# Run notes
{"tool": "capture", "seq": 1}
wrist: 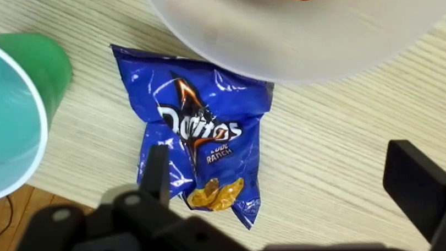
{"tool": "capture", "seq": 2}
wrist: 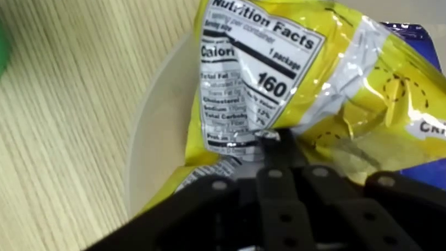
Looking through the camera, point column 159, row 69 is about 168 millimetres away.
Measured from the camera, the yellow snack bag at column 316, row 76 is 153 millimetres away.
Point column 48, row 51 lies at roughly 240 millimetres from the camera.
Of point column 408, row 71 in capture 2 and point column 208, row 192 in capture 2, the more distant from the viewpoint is point column 408, row 71 in capture 2.
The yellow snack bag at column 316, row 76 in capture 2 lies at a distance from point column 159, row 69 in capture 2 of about 64 millimetres.
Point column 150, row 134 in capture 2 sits 185 millimetres from the camera.
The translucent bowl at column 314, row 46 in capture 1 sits 276 millimetres from the camera.
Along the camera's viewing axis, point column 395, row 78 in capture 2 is 156 millimetres out.
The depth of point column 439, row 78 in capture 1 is 335 millimetres.
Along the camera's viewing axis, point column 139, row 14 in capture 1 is 295 millimetres out.
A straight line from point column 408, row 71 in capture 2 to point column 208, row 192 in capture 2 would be 93 millimetres long.
